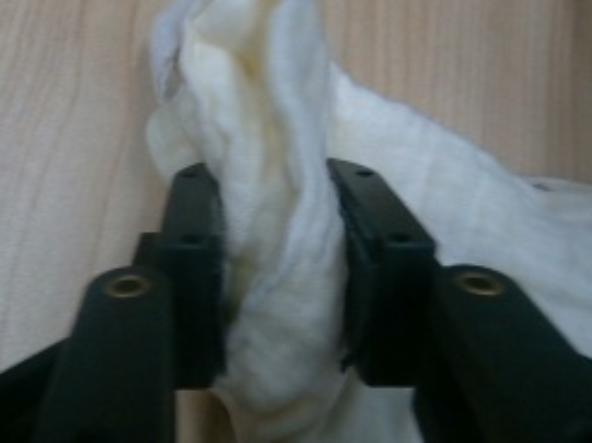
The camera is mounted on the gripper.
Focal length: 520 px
Prompt: If I'm looking through this camera, how far away is the point at (154, 187)? Tell me briefly.
Response: Around 10.9 cm.

Prompt: How much distance separates the camera from the point at (384, 379)? Tell me briefly.
Response: The depth is 7.9 cm.

Prompt: Tell me how far into the scene the point at (581, 96) sits, measured from the camera. Tell me briefly.
Response: 14.2 cm, roughly.

Prompt: distance from camera to the point at (156, 51)? Tell me briefly.
Response: Around 12.1 cm.

Prompt: If I'm looking through this camera, how far away is the point at (118, 252)? Tell me briefly.
Response: Roughly 10.5 cm.

Prompt: closer one? the point at (533, 96) / the point at (499, 408)
Tell me briefly.
Response: I'd say the point at (499, 408).

Prompt: what's the real distance the point at (499, 408) to the point at (384, 379)
Tell me briefly.
Response: About 2.5 cm.

